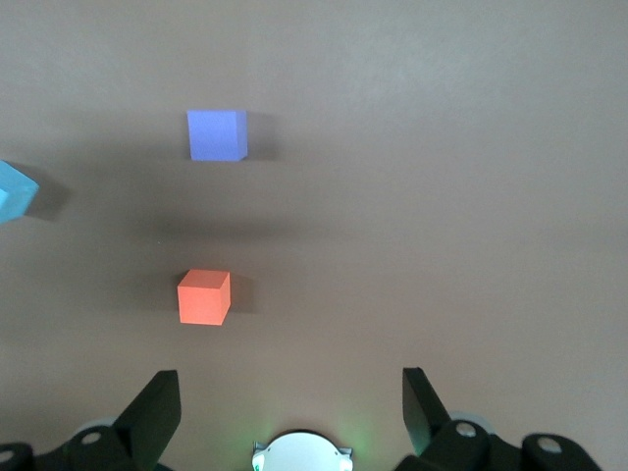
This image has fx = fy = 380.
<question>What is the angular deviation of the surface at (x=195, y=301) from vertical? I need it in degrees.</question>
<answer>88</answer>
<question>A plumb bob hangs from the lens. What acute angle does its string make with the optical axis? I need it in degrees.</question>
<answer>20</answer>
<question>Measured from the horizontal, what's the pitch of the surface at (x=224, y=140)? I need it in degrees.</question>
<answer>1</answer>
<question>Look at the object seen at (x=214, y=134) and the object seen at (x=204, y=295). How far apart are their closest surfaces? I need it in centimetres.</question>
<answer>17.7</answer>
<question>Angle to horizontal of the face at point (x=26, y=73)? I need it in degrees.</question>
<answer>0</answer>
